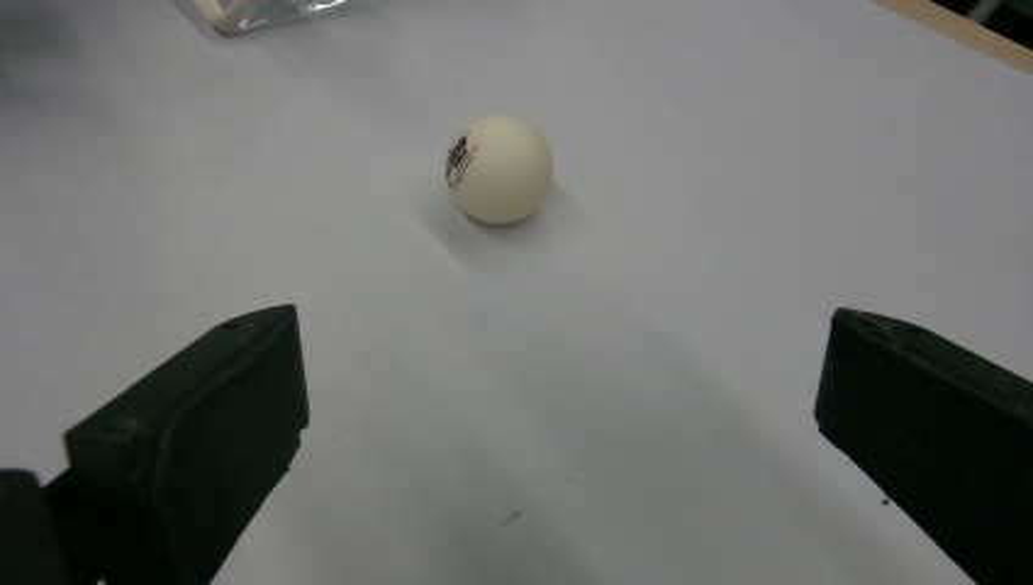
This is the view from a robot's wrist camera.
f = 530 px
For the small white ball, the width is 3.7 centimeters.
The image puts the small white ball at a depth of 17.8 centimeters.
